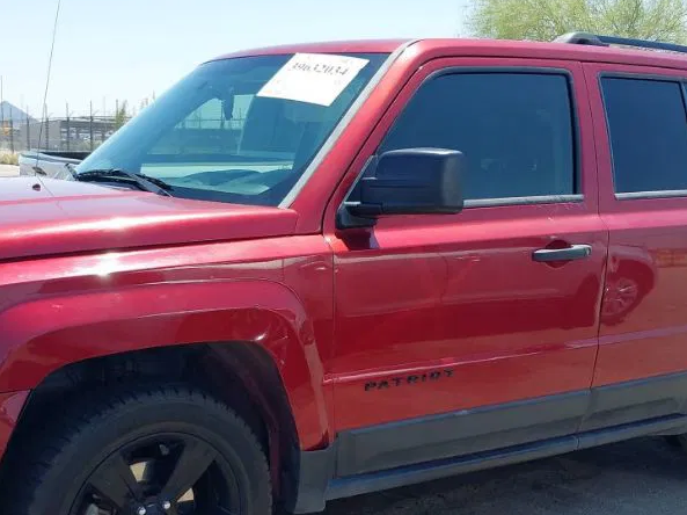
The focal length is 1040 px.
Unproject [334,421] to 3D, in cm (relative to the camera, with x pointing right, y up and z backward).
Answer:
(-3, -55, -343)

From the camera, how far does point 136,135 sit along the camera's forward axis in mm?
4254

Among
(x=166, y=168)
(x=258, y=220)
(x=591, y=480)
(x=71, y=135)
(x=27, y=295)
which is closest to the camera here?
(x=27, y=295)

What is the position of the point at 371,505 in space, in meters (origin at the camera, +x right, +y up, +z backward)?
(0.12, -1.09, -4.55)

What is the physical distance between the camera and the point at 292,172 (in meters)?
3.52

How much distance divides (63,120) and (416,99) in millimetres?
36522

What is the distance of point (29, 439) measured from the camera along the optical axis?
9.50ft

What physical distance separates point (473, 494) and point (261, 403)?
5.77 feet

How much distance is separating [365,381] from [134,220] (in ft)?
3.19

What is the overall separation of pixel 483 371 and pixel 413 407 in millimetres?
338

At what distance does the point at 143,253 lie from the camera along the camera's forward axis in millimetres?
2997

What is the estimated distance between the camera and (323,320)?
3.34 meters

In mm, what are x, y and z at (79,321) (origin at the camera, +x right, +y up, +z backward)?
(-719, -174, -2780)

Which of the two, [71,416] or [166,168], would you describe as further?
[166,168]

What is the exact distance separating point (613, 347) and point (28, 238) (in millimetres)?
2448

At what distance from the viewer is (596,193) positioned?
4.20 metres

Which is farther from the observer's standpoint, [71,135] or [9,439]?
[71,135]

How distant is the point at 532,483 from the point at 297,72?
2.31 metres

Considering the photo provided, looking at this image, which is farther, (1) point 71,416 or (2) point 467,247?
(2) point 467,247

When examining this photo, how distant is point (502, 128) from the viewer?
3981mm

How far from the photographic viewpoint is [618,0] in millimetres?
27245

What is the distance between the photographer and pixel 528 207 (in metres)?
3.97

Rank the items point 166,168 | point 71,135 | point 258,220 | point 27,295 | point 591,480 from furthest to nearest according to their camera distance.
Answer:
point 71,135
point 591,480
point 166,168
point 258,220
point 27,295
